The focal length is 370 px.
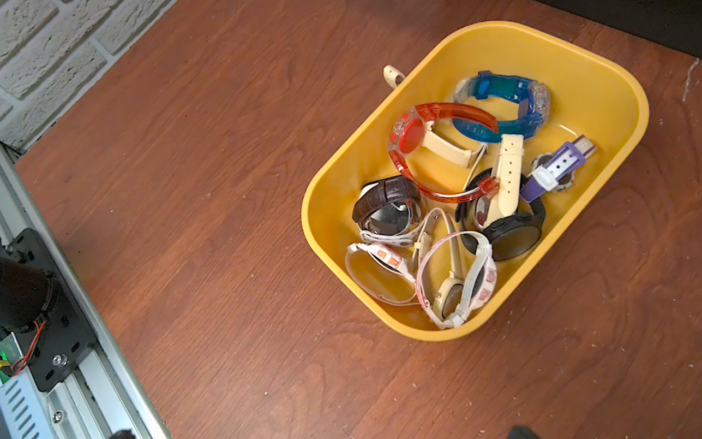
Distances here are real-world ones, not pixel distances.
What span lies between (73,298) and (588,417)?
48.5cm

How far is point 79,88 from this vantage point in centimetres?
58.6

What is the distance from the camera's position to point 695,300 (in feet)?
0.90

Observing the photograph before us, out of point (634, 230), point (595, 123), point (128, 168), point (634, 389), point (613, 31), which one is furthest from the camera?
point (128, 168)

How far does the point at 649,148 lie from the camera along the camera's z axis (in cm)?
32.3

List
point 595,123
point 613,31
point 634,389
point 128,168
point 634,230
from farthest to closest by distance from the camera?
point 128,168, point 613,31, point 595,123, point 634,230, point 634,389

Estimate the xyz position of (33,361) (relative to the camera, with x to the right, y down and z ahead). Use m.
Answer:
(-0.326, 0.135, 0.347)

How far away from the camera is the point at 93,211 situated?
0.43 meters

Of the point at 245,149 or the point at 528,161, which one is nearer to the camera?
the point at 528,161

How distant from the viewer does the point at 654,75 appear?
1.143 ft

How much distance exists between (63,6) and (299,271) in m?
0.53

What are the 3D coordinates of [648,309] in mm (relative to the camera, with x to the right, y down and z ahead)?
(213, 61, 276)

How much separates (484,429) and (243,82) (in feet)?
1.41

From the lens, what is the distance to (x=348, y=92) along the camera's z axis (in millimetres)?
419

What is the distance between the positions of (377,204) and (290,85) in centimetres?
21.8

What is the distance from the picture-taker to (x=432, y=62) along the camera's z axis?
0.33 m

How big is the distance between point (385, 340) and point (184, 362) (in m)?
0.19

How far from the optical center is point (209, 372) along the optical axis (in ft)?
1.05

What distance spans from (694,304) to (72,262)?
0.58 metres

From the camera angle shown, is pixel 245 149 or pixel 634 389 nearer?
pixel 634 389

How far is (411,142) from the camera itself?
13.16 inches

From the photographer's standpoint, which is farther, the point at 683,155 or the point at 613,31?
the point at 613,31

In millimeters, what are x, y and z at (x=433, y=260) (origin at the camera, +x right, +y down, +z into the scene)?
(67, 33, 308)
